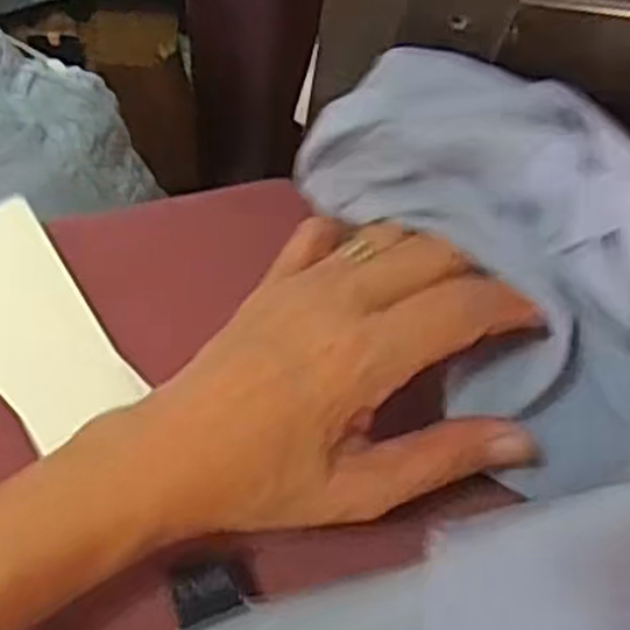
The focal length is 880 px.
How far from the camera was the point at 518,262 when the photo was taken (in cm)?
30.0

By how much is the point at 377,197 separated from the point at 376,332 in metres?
0.060

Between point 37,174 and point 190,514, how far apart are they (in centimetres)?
37.0

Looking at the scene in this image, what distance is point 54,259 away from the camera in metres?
0.363

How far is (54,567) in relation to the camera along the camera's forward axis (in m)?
0.270

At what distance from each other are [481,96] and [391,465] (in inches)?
4.75

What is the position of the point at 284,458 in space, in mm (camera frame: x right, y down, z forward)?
(-10, 45, 277)

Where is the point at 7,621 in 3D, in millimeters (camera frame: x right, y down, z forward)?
(-96, 96, 266)

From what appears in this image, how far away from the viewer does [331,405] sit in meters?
0.276

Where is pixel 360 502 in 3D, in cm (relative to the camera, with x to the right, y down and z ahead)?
(1.4, 6.0, 28.7)

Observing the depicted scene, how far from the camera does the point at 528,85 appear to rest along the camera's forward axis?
29.4cm

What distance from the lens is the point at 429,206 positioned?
0.305 metres

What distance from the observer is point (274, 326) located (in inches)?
11.56

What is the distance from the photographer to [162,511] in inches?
10.90

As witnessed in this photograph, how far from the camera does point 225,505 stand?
10.95 inches

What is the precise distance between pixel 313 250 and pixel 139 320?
3.21 inches
